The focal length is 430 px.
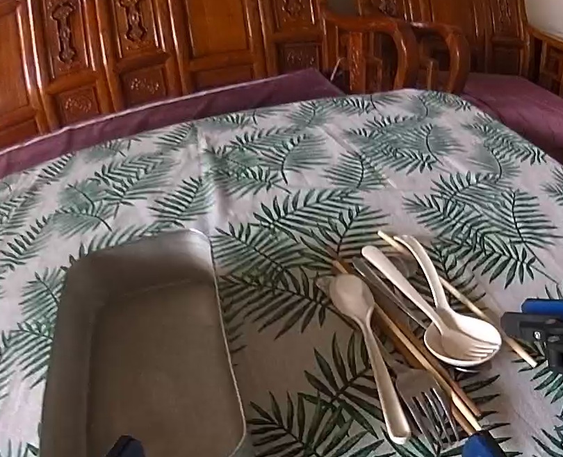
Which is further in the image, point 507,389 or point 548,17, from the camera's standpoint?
point 548,17

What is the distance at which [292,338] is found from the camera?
309 millimetres

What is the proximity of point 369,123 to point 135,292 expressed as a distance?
453mm

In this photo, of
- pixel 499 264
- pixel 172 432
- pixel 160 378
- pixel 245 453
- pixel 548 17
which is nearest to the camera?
pixel 245 453

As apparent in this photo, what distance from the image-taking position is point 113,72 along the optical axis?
1.199 meters

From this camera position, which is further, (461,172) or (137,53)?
(137,53)

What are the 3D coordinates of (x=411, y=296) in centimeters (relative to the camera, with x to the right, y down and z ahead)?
(10.0, 5.0, 31.6)

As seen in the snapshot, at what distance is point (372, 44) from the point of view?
0.949m

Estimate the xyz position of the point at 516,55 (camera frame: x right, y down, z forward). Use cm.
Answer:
(87.2, -72.3, 138.9)

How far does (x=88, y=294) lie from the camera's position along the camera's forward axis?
33.3 cm

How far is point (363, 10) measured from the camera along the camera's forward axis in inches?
50.20

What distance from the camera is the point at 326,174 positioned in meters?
0.513

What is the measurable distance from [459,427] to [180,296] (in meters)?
0.241

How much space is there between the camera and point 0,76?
1.111 meters

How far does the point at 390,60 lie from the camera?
36.91 inches

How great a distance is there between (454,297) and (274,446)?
7.64 inches

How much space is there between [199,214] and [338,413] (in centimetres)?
27.6

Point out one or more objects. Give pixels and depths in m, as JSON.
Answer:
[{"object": "grey metal tray", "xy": [145, 350], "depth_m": 0.307}, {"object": "carved wooden bench", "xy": [194, 10], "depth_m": 1.191}]
